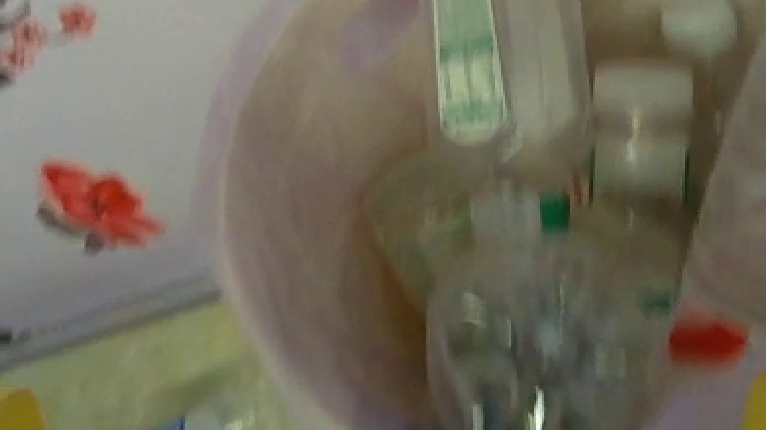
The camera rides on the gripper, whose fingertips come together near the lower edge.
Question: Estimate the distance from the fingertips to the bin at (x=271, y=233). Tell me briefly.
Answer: 220 millimetres, roughly.

